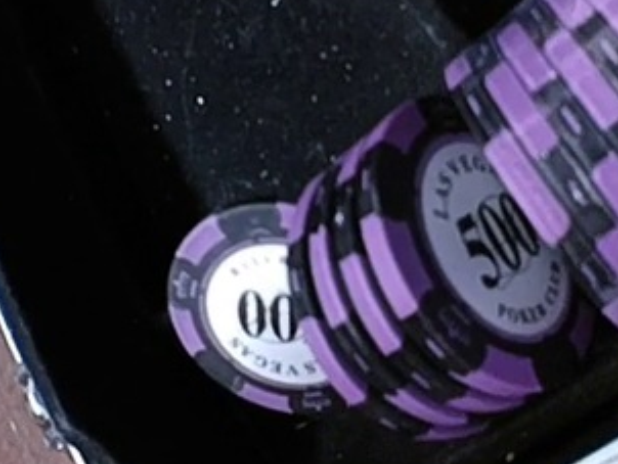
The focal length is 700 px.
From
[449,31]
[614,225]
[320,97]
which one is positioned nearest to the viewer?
[614,225]

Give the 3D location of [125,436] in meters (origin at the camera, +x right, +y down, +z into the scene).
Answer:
(-0.030, 0.034, 0.109)

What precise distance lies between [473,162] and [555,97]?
0.061 ft

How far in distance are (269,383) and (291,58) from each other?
0.056 meters

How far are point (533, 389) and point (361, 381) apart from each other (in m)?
0.019

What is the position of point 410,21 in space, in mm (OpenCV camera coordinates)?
(16, -34, 107)

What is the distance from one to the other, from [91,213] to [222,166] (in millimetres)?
28

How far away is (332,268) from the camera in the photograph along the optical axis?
7.5 cm

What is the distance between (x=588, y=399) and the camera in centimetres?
7.1

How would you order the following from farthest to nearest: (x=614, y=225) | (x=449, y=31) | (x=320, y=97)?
(x=320, y=97)
(x=449, y=31)
(x=614, y=225)

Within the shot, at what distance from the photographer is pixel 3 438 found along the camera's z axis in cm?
18.0

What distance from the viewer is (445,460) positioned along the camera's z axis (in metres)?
0.090

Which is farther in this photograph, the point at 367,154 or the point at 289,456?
the point at 289,456

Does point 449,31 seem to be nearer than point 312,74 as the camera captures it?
Yes

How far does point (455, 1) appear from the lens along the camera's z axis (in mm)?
103

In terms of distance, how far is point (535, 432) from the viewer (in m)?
0.075

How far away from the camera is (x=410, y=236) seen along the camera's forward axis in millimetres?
72

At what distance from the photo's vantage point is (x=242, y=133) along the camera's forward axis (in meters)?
0.126

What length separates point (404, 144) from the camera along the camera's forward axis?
76 mm

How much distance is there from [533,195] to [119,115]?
10.4 centimetres

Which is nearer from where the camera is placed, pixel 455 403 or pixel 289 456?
pixel 455 403

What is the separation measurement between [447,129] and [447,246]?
1.5 centimetres

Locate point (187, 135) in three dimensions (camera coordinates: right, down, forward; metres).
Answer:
(-0.024, -0.018, 0.133)
